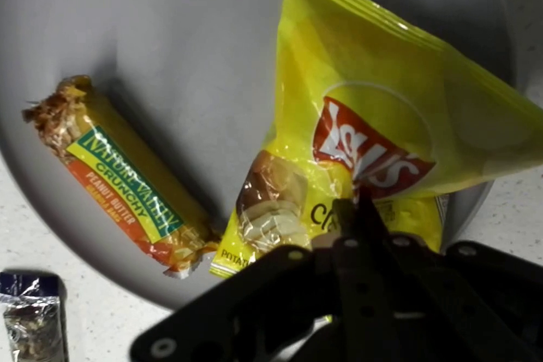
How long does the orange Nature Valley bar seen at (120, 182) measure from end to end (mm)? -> 117 mm
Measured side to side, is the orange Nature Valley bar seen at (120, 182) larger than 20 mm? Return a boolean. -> true
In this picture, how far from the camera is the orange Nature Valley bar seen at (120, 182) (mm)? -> 206 mm
